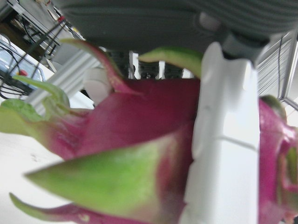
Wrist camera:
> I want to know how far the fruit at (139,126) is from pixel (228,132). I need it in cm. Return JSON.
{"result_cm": 3.5}
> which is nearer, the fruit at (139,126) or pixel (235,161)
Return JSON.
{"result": "pixel (235,161)"}
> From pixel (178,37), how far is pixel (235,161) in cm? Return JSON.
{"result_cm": 5.4}
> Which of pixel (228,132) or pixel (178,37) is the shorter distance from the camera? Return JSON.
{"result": "pixel (228,132)"}
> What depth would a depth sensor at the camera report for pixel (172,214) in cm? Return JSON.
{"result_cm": 7.8}
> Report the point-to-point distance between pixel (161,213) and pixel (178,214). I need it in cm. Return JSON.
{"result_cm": 0.7}
